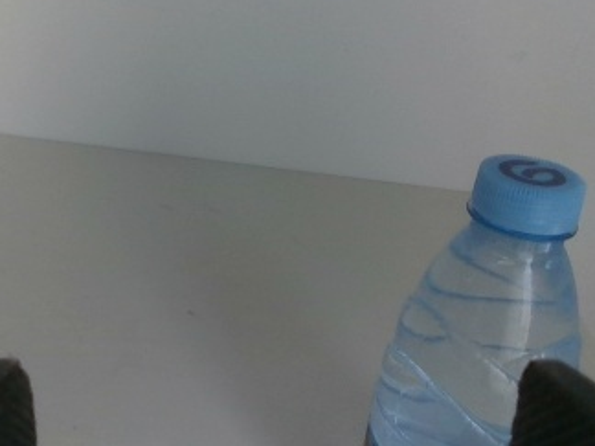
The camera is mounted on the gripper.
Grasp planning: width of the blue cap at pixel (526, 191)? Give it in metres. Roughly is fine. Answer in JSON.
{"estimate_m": 0.03}
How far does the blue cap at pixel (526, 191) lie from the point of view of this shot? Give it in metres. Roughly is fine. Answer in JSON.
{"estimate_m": 0.23}
